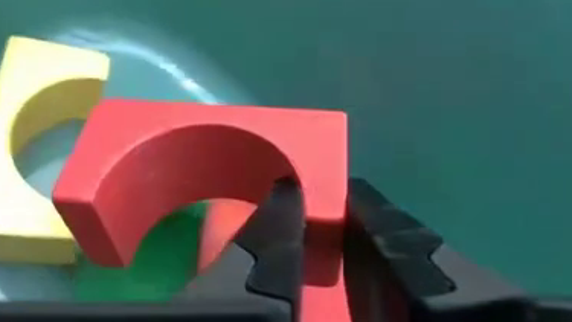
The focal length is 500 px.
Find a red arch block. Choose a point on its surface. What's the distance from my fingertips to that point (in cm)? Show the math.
Where the fingertips would meet: at (322, 197), depth: about 10.9 cm
Red arch block: at (167, 154), depth: about 11.4 cm
Forward = object depth - fingertip depth = 11.4 - 10.9 = 0.5 cm
Right of the fingertips: about -3.5 cm
Down from the fingertips: about -0.9 cm
Distance = sqrt(forward^2 + right^2 + down^2) = sqrt(0.5^2 + (-3.5)^2 + (-0.9)^2) = 3.6 cm
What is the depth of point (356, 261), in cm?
8.4
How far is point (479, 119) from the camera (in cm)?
15.8
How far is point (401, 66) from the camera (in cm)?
15.9
